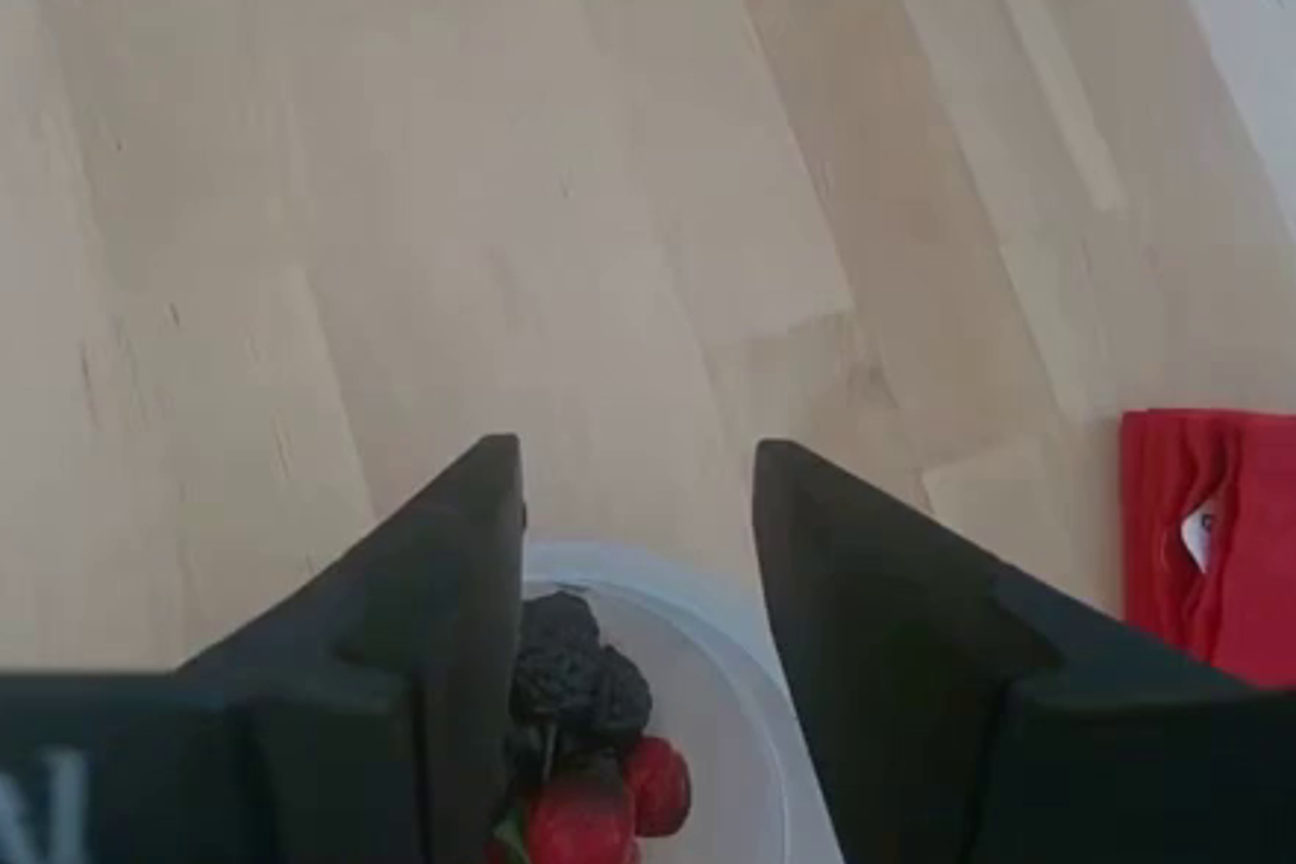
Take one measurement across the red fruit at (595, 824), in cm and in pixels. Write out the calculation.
Actual size ≈ 2.2 cm
Opposite edges: (527, 824), (633, 824)
Apparent size = 633 - 527 = 106 px
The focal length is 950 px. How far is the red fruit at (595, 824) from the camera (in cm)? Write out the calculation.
Distance = focal length * actual size / apparent size = 950 * 2.2 / 106 = 19.7 cm
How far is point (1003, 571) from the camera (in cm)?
7.5
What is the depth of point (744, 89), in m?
0.275
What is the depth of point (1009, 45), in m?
0.290
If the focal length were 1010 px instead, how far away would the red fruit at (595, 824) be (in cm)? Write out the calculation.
Distance = focal length * actual size / apparent size = 1010 * 2.2 / 106 = 21.0 cm
